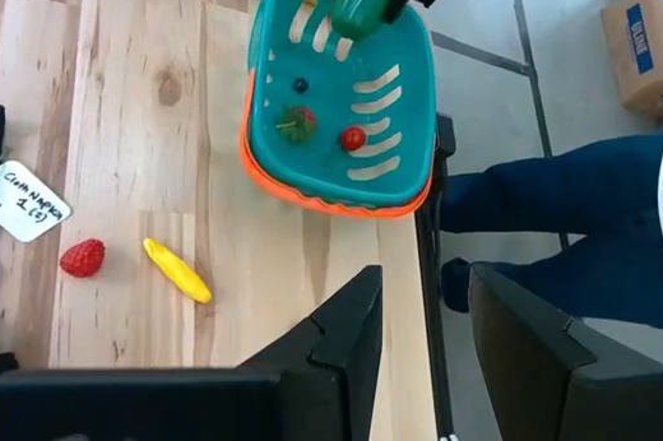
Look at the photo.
Prompt: If the image were flipped top to bottom before planning, on which side, right or left, would the paper card at pixel (23, 193) appear?
Response: left

Prompt: When listing objects in order starting from the image's left edge, does the red berry at pixel (82, 255) come before or after the gripper?
Response: before

